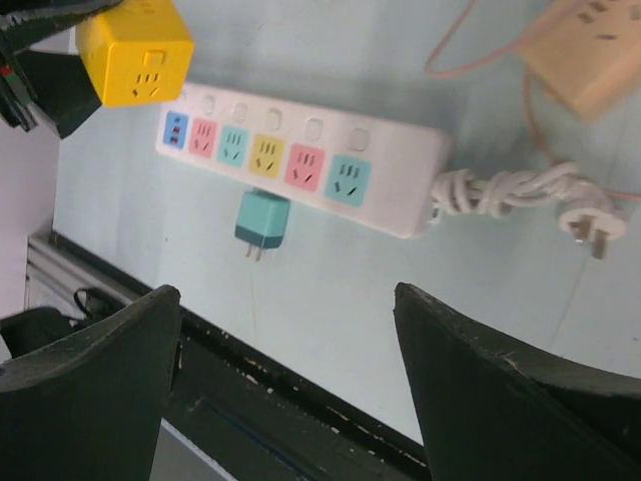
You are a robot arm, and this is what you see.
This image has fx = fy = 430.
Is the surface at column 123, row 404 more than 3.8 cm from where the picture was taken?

yes

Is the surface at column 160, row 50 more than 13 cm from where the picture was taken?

yes

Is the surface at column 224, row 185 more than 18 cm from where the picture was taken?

yes

